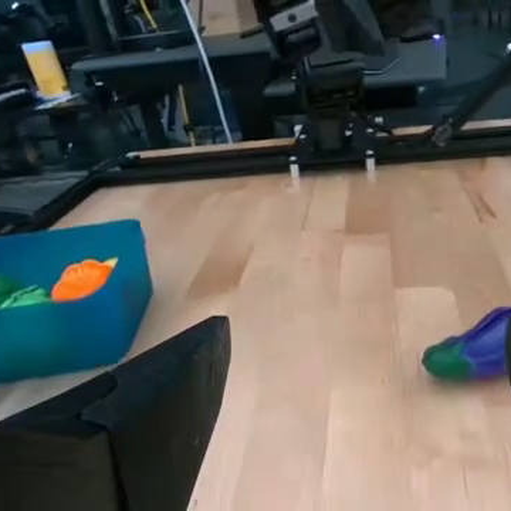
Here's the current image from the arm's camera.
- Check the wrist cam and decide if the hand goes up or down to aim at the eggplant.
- Down.
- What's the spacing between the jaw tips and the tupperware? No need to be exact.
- About 30 centimeters.
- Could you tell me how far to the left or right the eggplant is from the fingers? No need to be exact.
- Right 8 centimeters.
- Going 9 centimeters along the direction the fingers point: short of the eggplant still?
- Yep.
